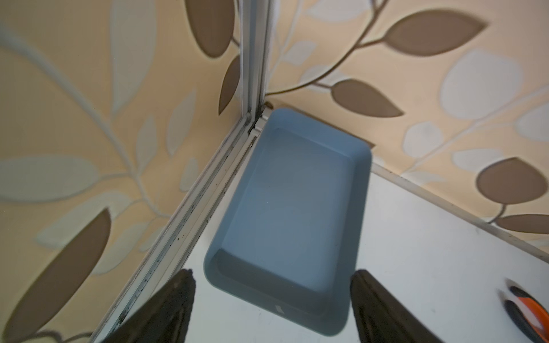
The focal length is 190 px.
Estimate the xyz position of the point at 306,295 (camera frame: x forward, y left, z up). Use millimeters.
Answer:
(272, -47, -166)

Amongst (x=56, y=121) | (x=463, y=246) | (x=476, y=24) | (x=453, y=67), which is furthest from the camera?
(x=463, y=246)

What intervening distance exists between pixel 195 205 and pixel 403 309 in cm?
31.6

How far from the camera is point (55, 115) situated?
0.116 metres

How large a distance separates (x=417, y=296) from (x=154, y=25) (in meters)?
0.451

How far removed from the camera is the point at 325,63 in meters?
0.311

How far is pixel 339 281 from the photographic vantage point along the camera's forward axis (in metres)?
0.276

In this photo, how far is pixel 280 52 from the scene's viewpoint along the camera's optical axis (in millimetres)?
328

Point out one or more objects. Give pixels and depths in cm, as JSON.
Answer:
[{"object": "box", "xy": [285, 207], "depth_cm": 31.5}]

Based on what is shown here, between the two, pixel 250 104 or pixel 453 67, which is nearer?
pixel 453 67

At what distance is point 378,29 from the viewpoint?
0.250 metres

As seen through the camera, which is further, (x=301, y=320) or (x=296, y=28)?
(x=296, y=28)

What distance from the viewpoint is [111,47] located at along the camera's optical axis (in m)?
0.129

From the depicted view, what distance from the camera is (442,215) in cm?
35.4

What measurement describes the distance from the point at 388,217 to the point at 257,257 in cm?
23.6

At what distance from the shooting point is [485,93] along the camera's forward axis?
0.253 meters

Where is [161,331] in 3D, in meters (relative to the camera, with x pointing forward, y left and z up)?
(0.069, 0.041, -0.054)

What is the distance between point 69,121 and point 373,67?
1.135 ft
